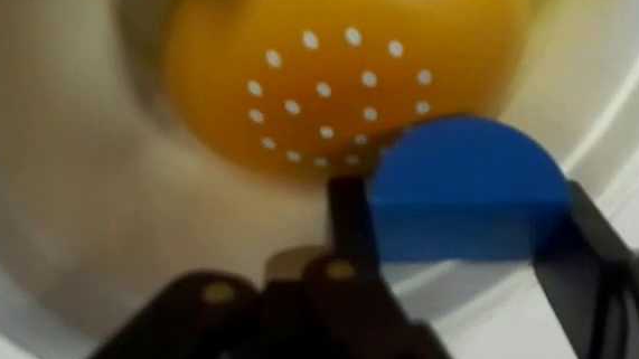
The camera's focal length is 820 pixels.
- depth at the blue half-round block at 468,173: 15 cm
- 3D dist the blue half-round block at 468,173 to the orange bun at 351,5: 4 cm
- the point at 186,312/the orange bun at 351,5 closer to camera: The point at 186,312
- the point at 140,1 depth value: 16 cm
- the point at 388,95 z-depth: 15 cm
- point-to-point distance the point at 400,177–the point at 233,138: 3 cm
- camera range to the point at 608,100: 18 cm
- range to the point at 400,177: 15 cm
